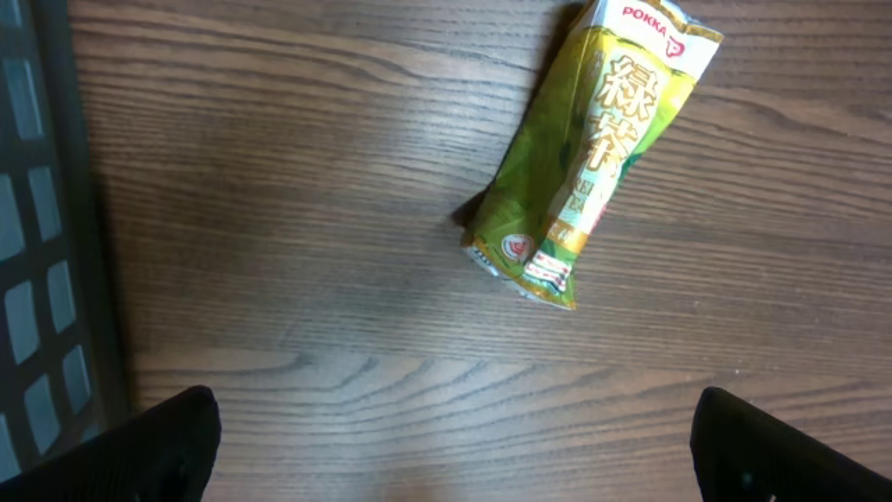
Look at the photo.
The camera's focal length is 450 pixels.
Q1. State the up/down offset of the green packet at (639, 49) from the gripper's pointing line in the gripper's frame. Answer in a sentence.
A1. Seen from the wrist camera, the green packet sits off the gripper axis vertically, at 6.6 cm up.

Q2. How far laterally do the gripper fingers have to travel to be aligned with the green packet? Answer in a sentence.
A2. Relative to the jaws, the side-to-side position of the green packet is 7.4 cm to the right.

Q3. How far must the jaws travel forward to reach the level of the green packet? Answer in a sentence.
A3. The along-axis distance from the fingertips to the green packet works out to 11.8 cm.

